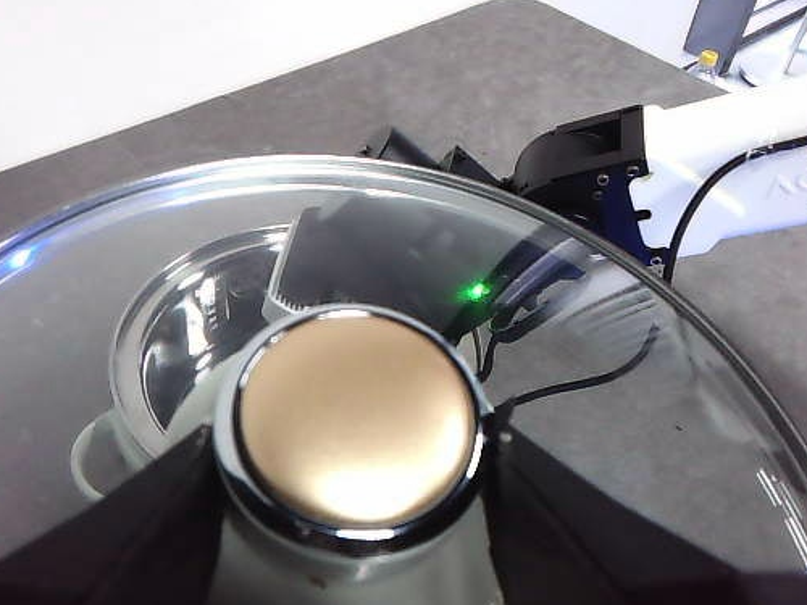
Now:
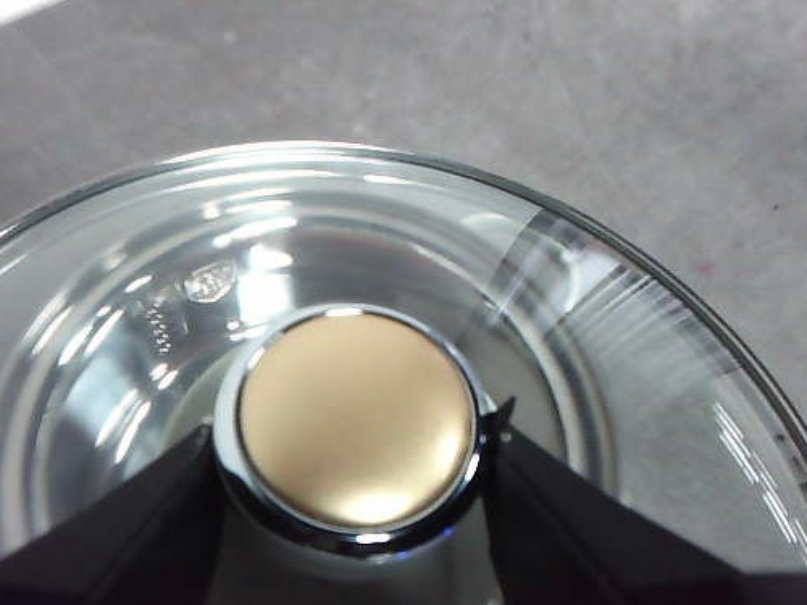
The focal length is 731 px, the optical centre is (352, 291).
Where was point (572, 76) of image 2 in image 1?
hidden
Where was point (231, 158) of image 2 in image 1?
[269, 170]
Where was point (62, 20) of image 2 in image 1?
[148, 134]
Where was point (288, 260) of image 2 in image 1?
[294, 219]
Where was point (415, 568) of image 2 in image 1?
moved
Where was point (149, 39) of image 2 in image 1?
[210, 148]
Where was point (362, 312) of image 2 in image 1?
moved
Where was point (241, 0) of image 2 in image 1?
[277, 124]
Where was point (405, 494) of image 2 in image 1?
moved
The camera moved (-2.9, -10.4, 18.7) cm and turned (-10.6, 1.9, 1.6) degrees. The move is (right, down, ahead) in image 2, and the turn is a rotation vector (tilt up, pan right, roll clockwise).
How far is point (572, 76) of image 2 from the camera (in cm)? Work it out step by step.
In image 1: hidden, so can't triangulate
Estimated depth ≈ 61.5 cm
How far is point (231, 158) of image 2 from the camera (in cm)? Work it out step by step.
In image 1: (269, 170)
Lens distortion: small
Corrected for the turn = (269, 170) rotated by (10.6, -1.9, -1.6) degrees = (234, 27)
Parallax in y = 27 - 158 = -131 px
Pixels from centre = 27 - 291 = -264 px
Depth = (focal length * move down - pixels from centre * move ahead) / parallax = (731 * (-10.4) - (-264) * 18.7) / (-131) = (-7602.4 - (-4936.8)) / (-131) = -2665.6 / (-131) = 20.3 cm
